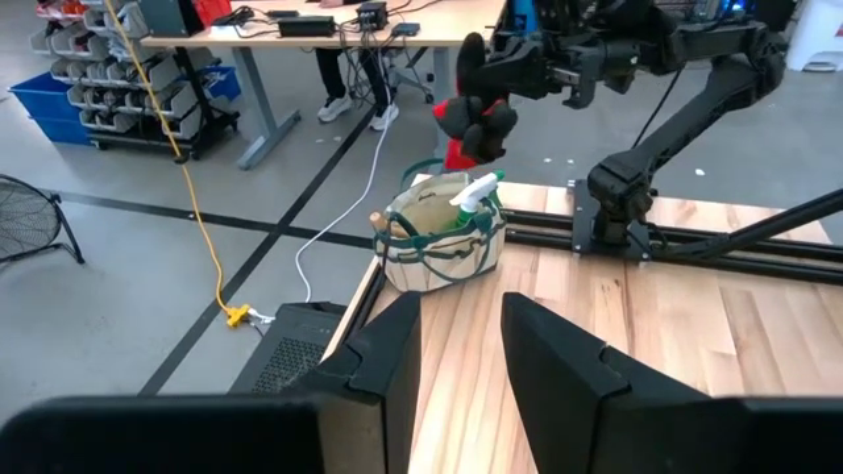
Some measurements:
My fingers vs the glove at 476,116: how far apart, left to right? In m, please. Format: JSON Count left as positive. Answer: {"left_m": -0.042}
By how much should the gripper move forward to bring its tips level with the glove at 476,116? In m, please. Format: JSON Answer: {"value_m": 0.369}
